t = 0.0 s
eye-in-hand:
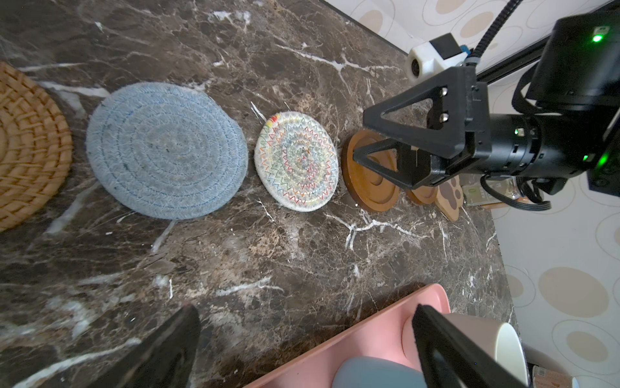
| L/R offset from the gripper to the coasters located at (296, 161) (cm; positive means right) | -0.9 |
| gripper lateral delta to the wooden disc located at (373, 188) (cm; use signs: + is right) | 9.2 |
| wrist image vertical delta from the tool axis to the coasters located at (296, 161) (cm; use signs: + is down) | -1.3 |
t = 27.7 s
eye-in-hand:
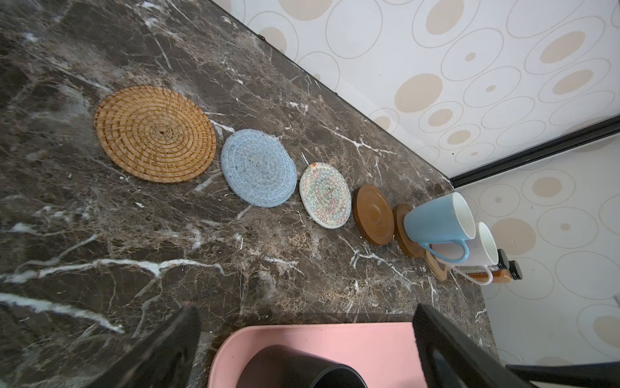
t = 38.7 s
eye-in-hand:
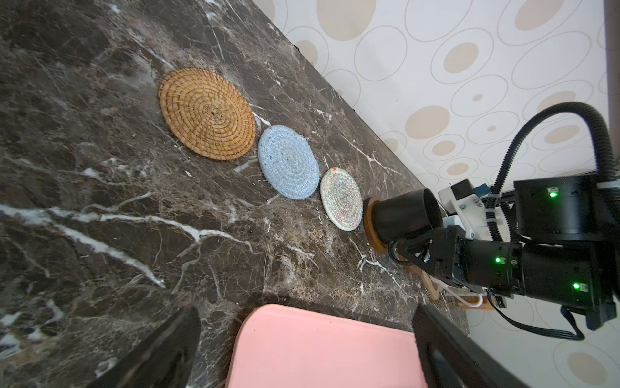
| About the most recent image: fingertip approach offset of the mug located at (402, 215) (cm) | 25.3 |
